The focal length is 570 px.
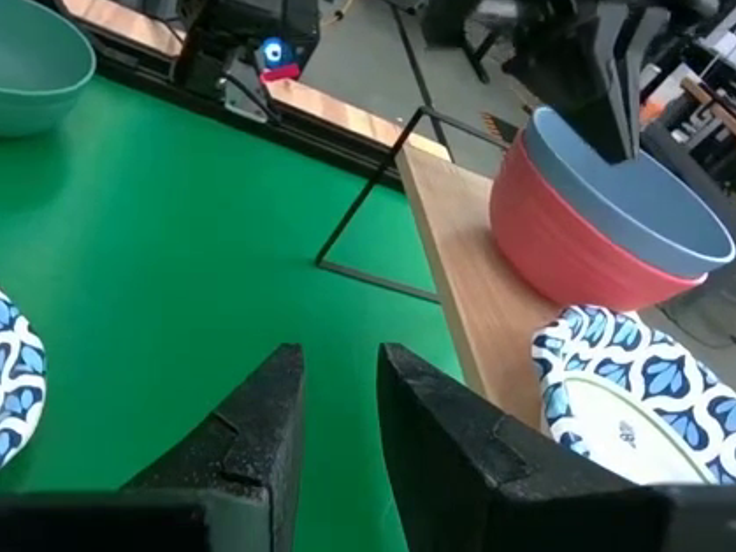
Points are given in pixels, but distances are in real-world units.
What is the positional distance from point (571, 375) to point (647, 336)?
5.0 cm

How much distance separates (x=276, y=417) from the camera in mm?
74

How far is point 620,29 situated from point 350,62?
331.5cm

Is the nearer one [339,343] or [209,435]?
[209,435]

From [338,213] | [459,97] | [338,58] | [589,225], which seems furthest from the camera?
[459,97]

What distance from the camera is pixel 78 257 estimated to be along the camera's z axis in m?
0.40

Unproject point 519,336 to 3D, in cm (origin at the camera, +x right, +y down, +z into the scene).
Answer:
(9.0, 3.7, 35.8)

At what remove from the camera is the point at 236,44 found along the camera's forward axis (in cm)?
58.8

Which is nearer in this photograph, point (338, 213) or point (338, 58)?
point (338, 213)

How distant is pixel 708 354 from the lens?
3066mm

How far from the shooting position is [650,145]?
12.385 feet

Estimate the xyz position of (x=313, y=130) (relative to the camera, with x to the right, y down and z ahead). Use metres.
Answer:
(-0.069, -0.180, 0.707)

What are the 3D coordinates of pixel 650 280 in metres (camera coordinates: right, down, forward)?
(0.162, 0.003, 0.352)

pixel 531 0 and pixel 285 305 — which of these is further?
pixel 285 305

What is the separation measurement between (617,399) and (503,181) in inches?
6.05

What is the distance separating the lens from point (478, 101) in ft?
13.46

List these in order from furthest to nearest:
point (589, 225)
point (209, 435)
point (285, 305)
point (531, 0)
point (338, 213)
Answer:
point (338, 213), point (285, 305), point (589, 225), point (531, 0), point (209, 435)

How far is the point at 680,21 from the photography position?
34.9 centimetres

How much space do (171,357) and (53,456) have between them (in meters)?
0.11

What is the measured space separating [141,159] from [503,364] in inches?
14.98

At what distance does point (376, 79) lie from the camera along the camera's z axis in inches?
135.46

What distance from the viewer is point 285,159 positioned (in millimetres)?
650

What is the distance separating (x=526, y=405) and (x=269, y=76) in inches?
19.52
